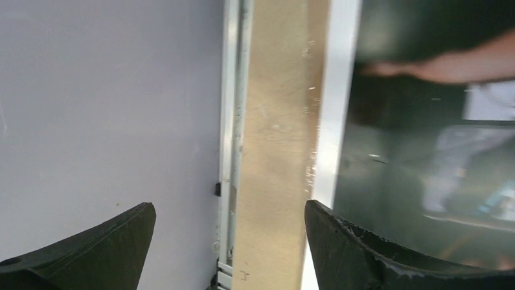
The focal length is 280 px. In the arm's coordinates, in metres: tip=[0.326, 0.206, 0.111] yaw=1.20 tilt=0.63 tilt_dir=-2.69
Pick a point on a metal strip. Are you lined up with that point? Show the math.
Metal strip: pixel (344, 15)
Going straight down, the gripper lands at: (289, 148)
Gap right in the picture ≈ 0.031 m
Gap up in the picture ≈ 0.095 m
Picture right, in the arm's axes = (cos(yaw), sin(yaw)) = (cos(1.20), sin(1.20)) = (0.362, 0.932)
Picture up, in the arm's axes = (-sin(yaw), cos(yaw)) = (-0.932, 0.362)
Move = gap right × picture right + gap up × picture up = 0.031 × (0.362, 0.932) + 0.095 × (-0.932, 0.362) = (-0.077, 0.063) m
New position = tip + move = (0.326, 0.206) + (-0.077, 0.063) = (0.249, 0.269) m
Length of the move = √((-0.077)² + 0.063²) = 0.099 m
Lined up (within 0.02 m)? 0.099 ≥ 0.02, so no
